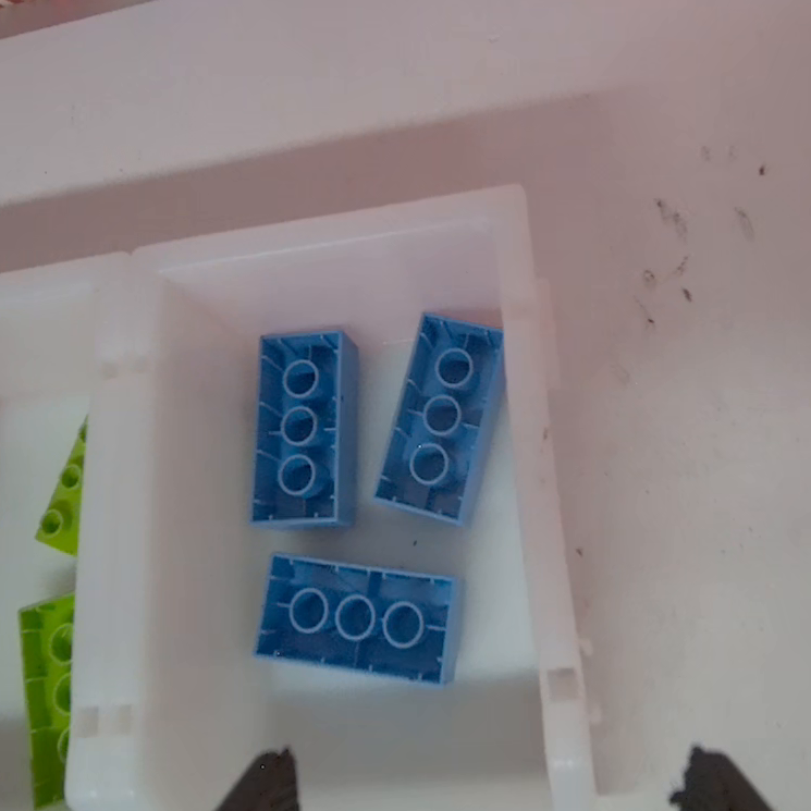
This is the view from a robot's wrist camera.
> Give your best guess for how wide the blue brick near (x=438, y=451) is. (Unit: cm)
3 centimeters or so.
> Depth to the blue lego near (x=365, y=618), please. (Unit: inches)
Somewhere near 10 inches.
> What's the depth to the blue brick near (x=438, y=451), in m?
It's about 0.25 meters away.
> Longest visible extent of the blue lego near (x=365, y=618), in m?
Approximately 0.06 meters.
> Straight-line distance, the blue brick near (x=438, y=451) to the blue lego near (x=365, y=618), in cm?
Around 6 centimeters.
